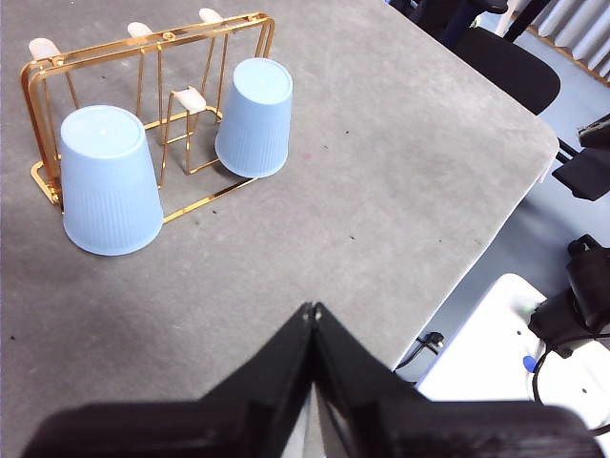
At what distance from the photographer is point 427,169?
63.4 centimetres

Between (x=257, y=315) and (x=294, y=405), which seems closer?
(x=294, y=405)

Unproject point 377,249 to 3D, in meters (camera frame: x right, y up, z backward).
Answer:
(0.080, -0.024, -0.524)

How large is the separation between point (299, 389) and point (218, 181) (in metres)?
0.438

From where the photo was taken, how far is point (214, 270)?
0.449 meters

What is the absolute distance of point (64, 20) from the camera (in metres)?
0.597

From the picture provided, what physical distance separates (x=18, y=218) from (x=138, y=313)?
0.508ft

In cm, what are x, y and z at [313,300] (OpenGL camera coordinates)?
(0.1, -7.5, -46.1)

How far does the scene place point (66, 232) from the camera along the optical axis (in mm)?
389

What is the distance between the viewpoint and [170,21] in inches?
25.67

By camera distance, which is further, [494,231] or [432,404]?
[494,231]

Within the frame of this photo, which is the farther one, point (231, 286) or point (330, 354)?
point (231, 286)

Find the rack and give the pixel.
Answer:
[142,57]

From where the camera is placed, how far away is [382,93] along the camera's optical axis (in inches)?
27.78

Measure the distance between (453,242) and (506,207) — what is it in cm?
13.1

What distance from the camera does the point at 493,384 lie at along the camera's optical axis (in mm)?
471

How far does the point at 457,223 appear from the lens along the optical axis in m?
0.589

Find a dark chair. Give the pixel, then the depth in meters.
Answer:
(506, 71), 1.806 meters

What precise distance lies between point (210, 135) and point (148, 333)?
0.266m
